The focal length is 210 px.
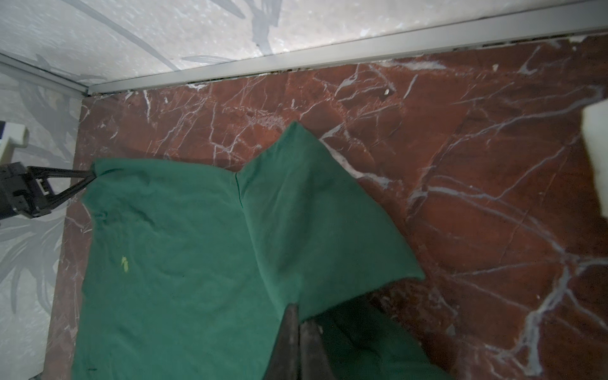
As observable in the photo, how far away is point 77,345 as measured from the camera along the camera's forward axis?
454 millimetres

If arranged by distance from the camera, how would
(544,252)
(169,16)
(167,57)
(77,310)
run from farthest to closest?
(77,310)
(167,57)
(169,16)
(544,252)

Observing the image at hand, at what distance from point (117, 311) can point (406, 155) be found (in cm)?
53.1

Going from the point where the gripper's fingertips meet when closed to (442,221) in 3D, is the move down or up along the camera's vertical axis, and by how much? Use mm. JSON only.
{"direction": "up", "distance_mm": 27}

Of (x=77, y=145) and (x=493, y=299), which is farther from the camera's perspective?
(x=77, y=145)

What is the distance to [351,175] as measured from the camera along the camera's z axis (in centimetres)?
21.8

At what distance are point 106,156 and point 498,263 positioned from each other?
64.0cm

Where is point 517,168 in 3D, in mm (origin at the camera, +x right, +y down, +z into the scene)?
(167, -16, 162)

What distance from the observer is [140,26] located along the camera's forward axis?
0.967 feet

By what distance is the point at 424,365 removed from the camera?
0.17 m

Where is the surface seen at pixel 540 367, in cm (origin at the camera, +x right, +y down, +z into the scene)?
(17.2, 11.6, 15.0)

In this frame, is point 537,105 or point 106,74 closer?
point 537,105

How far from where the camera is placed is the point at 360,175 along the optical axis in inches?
8.44

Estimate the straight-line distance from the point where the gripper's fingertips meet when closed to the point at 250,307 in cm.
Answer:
19.5

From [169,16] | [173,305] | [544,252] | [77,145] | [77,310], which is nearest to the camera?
[544,252]

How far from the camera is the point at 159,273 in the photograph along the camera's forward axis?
346 mm

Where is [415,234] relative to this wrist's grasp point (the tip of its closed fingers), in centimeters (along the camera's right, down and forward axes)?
(10.6, -1.4, 9.5)

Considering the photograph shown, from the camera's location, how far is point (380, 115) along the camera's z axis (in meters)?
0.21

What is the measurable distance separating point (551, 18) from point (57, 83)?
2.834ft

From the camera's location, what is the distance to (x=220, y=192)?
29.7cm

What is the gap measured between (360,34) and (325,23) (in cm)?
4.0

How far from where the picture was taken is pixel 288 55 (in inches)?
10.89

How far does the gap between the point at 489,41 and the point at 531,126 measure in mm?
74

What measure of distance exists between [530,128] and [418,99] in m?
0.08

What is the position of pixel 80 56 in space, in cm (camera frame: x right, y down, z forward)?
(-41.1, -24.1, 40.9)

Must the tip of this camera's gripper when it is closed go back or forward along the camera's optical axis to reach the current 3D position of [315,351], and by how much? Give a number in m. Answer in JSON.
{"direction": "back", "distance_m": 0.028}
